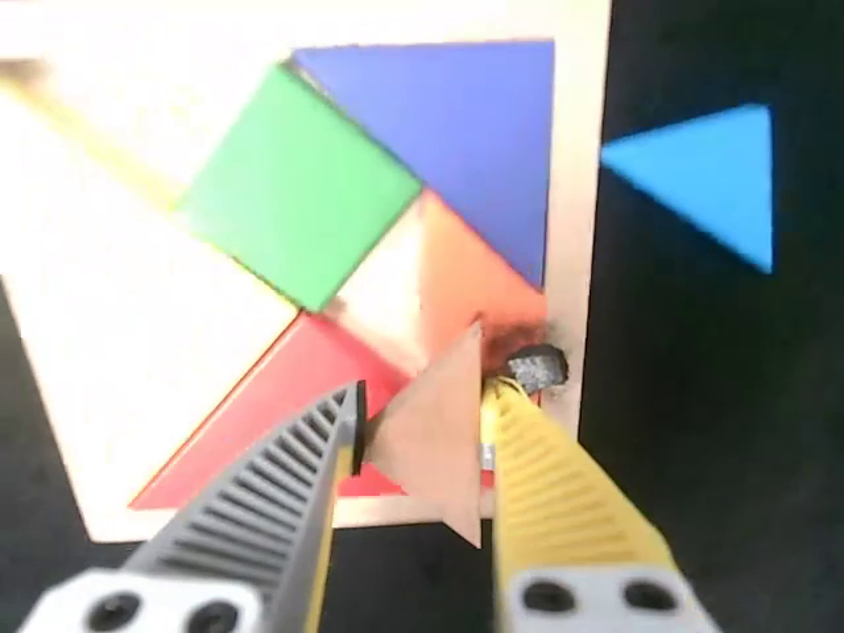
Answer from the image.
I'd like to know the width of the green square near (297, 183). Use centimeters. 3.5 cm.
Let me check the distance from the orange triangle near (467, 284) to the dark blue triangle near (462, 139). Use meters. 0.030 m.
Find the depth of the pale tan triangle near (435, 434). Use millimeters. 108 mm.
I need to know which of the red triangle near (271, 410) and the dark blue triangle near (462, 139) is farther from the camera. The red triangle.
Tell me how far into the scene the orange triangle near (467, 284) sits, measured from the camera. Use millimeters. 126 mm.
